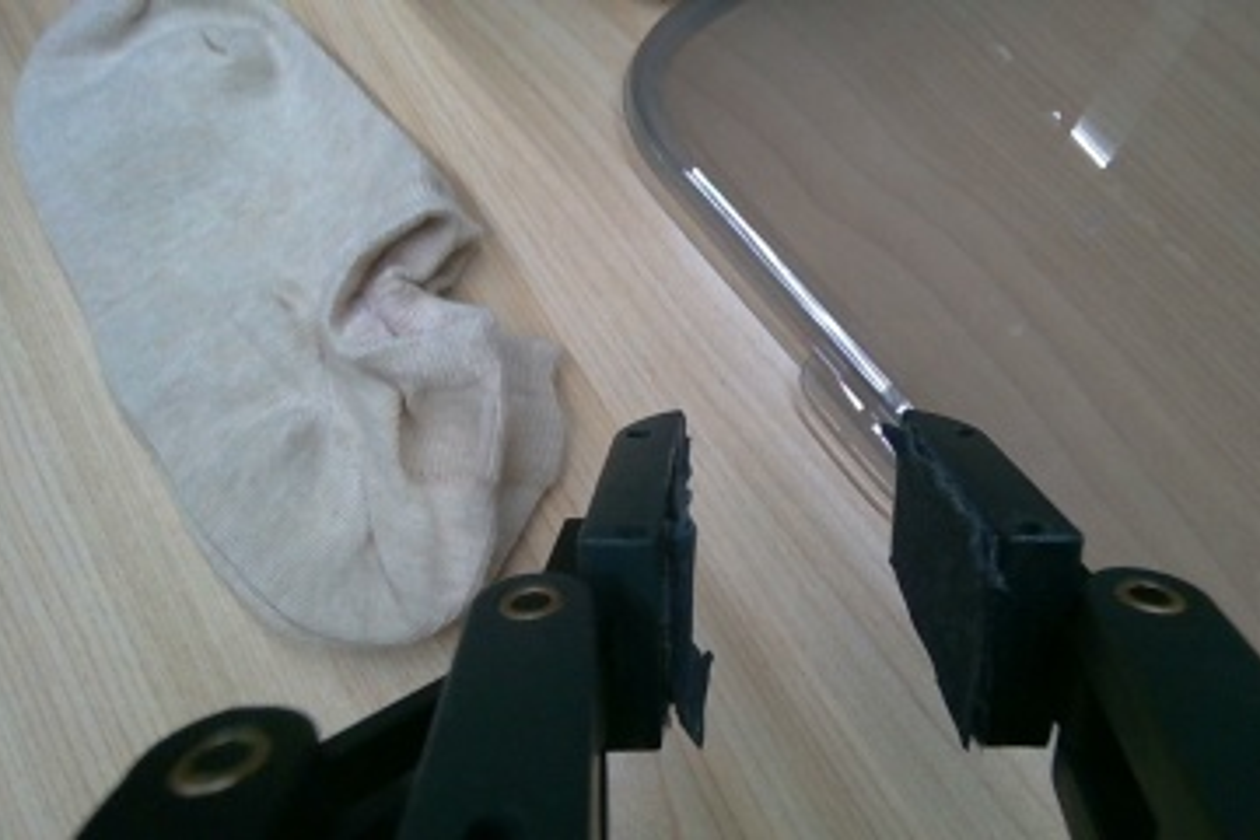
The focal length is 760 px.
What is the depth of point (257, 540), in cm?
15.6
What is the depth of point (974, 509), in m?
0.075
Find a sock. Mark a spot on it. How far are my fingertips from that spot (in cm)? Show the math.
Where the fingertips would meet: pixel (786, 464), depth ≈ 11.2 cm
Sock: pixel (281, 351), depth ≈ 17.4 cm
Forward = object depth - fingertip depth = 17.4 - 11.2 = 6.2 cm
Right of the fingertips ≈ -11.1 cm
Down from the fingertips ≈ -2.2 cm
Distance = √(forward² + right² + down²) = √(6.2² + (-11.1)² + (-2.2)²) = 12.9 cm
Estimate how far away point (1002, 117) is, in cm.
19.3
